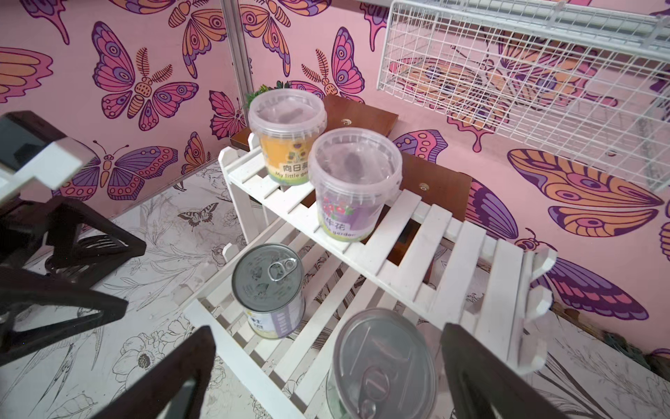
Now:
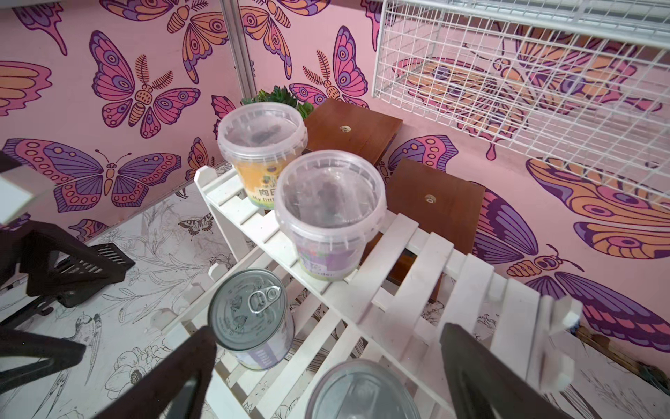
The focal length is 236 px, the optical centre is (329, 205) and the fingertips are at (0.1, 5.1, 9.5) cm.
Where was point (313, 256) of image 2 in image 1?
[341, 215]
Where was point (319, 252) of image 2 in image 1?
[349, 208]
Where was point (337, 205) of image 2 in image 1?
[362, 170]
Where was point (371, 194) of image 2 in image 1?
[388, 163]
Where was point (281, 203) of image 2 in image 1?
[316, 165]
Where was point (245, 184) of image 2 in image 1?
[269, 161]
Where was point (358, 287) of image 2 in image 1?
[374, 247]
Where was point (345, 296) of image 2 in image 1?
[364, 254]
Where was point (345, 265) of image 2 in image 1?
[365, 224]
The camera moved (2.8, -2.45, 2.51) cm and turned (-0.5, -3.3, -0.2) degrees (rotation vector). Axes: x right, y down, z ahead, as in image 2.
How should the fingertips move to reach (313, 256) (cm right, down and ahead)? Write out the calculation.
Same point in image 1: (341, 215)
Lens distortion: small
With the camera's turn undone = (341, 215) rotated by (0.5, 3.3, 0.2) degrees = (355, 213)
Disparity in y = 213 - 256 = -43 px
Pixels from centre = 213 - 205 = 8 px
Depth = (focal length * move down - pixels from centre * move ahead) / disparity = (236 * (-2.45) - 8 * 2.51) / (-43) = (-578.2 - 20.08) / (-43) = -598.28 / (-43) = 13.9 cm
Right of the camera ≈ -0.9 cm
Down from the camera ≈ 2.8 cm
Offset = (right, down, depth) - fingertips = (-0.9, 2.8, 13.9) - (0.1, 5.1, 9.5) = (-1.0, -2.3, 4.4) cm
Between the fingers? no
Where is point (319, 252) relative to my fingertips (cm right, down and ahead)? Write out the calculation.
Same point in image 1: (349, 208)
Lens distortion: small
With the camera's turn undone = (349, 208) rotated by (0.5, 3.3, 0.2) degrees = (363, 206)
Disparity in y = 206 - 252 = -46 px
Pixels from centre = 206 - 205 = 1 px
Depth = (focal length * move down - pixels from centre * move ahead) / disparity = (236 * (-2.45) - 1 * 2.51) / (-46) = (-578.2 - 2.51) / (-46) = -580.71 / (-46) = 12.6 cm
Right of the camera ≈ -0.5 cm
Down from the camera ≈ 2.3 cm
Offset = (right, down, depth) - fingertips = (-0.5, 2.3, 12.6) - (0.1, 5.1, 9.5) = (-0.6, -2.8, 3.1) cm
Between the fingers? no
